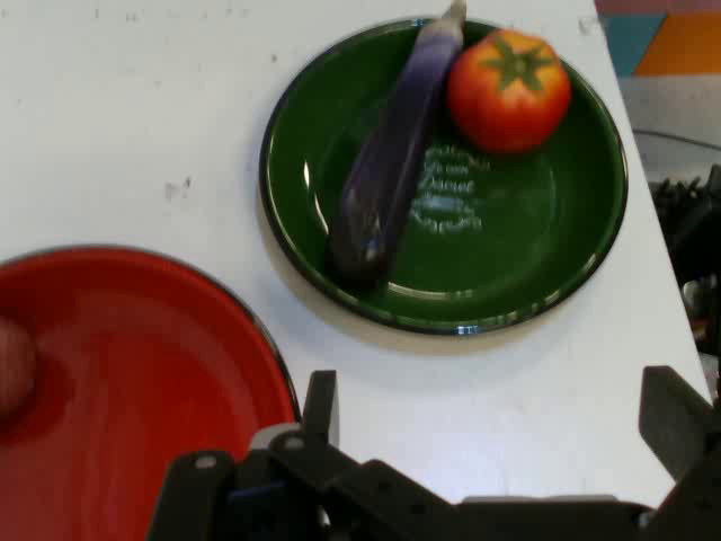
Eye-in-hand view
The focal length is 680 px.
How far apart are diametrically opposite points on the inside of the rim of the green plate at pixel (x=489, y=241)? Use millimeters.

211

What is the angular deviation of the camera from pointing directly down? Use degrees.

25

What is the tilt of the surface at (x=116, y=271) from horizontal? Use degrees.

53

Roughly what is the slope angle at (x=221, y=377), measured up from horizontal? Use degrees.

22

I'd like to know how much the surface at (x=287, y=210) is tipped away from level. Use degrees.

48

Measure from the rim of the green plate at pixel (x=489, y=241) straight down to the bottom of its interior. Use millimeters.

30

